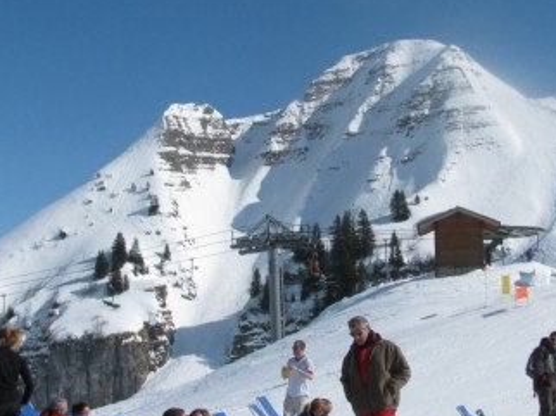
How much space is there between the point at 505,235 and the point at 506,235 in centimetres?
60

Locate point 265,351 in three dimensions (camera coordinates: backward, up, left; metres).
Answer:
(-32.80, -5.09, 0.45)

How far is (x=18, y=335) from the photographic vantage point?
969 centimetres

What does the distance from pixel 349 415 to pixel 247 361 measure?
13273 millimetres

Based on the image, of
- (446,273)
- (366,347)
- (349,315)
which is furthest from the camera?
(446,273)

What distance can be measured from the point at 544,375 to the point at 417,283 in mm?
27384

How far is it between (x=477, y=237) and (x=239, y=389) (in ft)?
70.0

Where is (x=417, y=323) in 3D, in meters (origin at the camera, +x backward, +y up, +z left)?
(-30.91, -3.90, -4.68)

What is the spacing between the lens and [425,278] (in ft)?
137

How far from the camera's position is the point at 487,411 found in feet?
55.0

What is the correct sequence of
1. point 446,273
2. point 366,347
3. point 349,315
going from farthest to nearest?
point 446,273, point 349,315, point 366,347

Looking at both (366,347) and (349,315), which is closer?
(366,347)

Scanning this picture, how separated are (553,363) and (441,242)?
3152 centimetres

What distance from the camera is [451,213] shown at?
44.0 metres

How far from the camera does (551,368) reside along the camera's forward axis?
12721mm

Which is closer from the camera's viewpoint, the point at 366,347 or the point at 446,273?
the point at 366,347

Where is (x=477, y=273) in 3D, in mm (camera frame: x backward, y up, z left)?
(-39736, -2861, -8665)

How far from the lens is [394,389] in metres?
9.02

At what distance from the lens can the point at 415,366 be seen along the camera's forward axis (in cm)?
2334

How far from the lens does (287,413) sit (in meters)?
13.6

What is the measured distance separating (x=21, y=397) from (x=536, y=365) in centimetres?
694

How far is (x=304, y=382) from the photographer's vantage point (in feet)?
44.1
